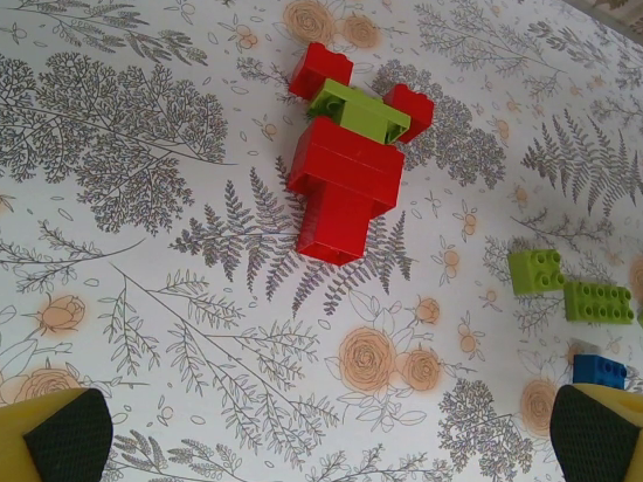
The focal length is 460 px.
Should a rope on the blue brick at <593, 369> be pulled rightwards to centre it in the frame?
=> No
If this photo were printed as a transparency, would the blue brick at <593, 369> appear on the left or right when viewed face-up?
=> Right
